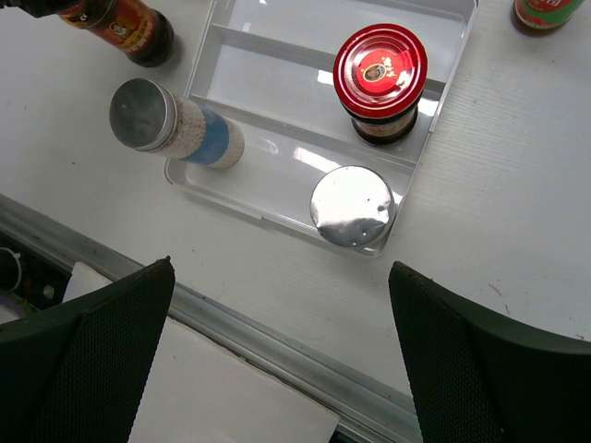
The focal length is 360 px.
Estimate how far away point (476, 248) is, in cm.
36.7
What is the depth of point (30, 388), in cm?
7.0
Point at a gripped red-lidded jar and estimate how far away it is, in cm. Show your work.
Pixel: (380, 65)
Opposite edges: (334, 84), (424, 84)
Size in the image = 424 - 334 = 90 px
True size ≈ 6.3 cm
Depth = focal length × true size / size in the image = 360 × 6.3 / 90 = 25.2 cm
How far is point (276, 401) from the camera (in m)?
0.43
